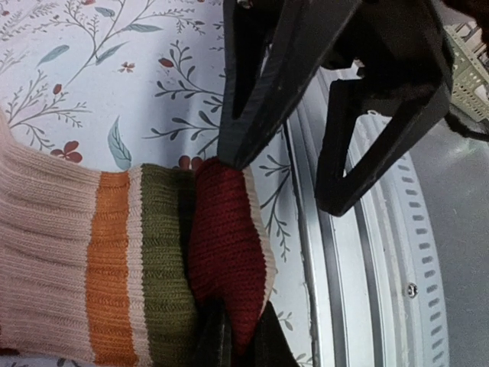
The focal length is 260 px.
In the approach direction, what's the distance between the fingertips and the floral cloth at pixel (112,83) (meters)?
0.080 meters in the pointing direction.
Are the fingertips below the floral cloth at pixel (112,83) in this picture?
Yes.
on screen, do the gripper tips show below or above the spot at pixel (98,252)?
The gripper tips appear below the spot at pixel (98,252) in the frame.
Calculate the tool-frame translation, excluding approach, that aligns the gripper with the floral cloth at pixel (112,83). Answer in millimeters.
Shift 76 millimeters to the left and 81 millimeters up.
